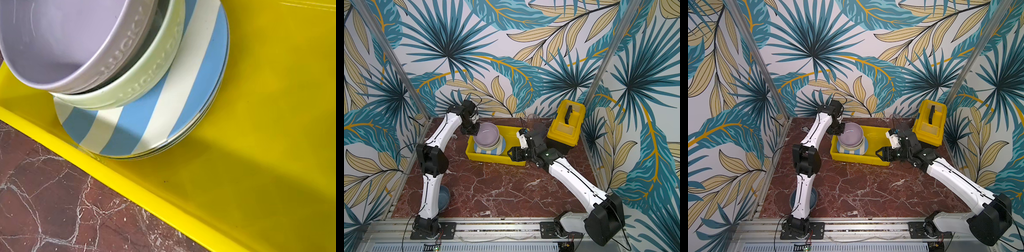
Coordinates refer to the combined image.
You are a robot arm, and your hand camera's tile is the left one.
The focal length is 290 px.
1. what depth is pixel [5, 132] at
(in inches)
around 16.5 inches
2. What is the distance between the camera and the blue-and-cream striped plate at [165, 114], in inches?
around 11.3 inches
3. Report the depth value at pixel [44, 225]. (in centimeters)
around 34.5 centimeters
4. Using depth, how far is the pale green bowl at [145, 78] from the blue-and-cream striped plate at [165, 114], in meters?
around 0.052 meters
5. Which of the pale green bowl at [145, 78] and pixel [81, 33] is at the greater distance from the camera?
pixel [81, 33]
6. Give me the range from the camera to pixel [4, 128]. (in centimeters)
around 42.1 centimeters
